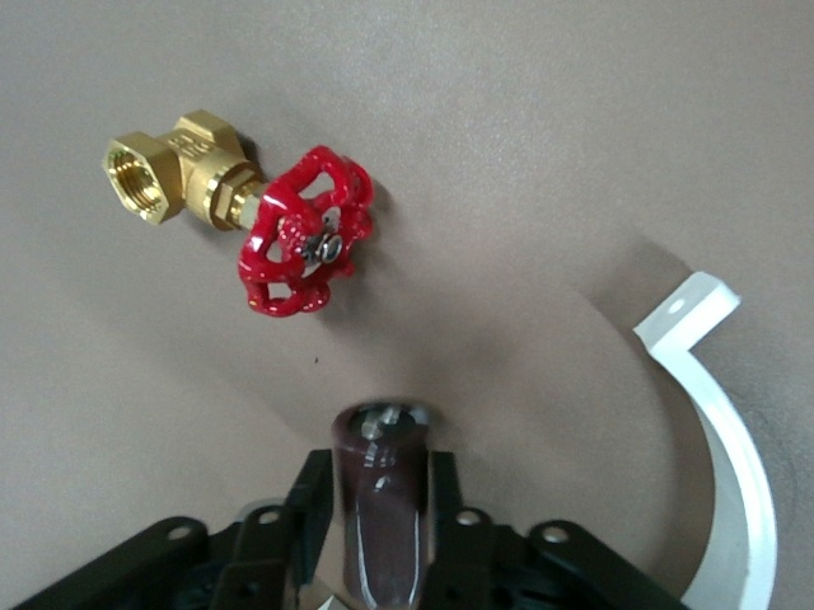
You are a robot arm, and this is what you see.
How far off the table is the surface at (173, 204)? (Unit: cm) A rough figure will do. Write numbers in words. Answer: Three centimetres.
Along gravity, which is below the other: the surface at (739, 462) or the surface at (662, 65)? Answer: The surface at (662, 65).
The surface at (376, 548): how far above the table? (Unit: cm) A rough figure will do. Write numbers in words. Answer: Three centimetres.
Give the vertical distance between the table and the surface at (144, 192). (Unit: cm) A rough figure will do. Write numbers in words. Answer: Three centimetres.
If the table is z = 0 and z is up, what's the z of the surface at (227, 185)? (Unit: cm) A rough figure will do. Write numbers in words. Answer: Three centimetres.
